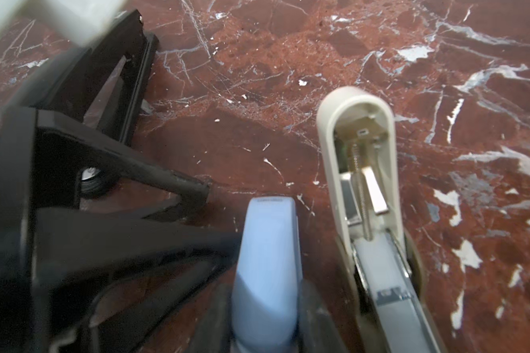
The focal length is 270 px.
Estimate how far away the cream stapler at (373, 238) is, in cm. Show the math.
True size ≈ 2.5 cm
Edge pixels: (339, 247), (405, 231)
Apparent size = sqrt((405 - 339)^2 + (247 - 231)^2) = 68 px
Distance from the camera = focal length * true size / apparent size = 270 * 2.5 / 68 = 9.9 cm
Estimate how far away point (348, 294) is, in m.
0.11
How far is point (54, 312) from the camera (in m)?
0.06
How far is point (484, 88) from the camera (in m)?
0.16
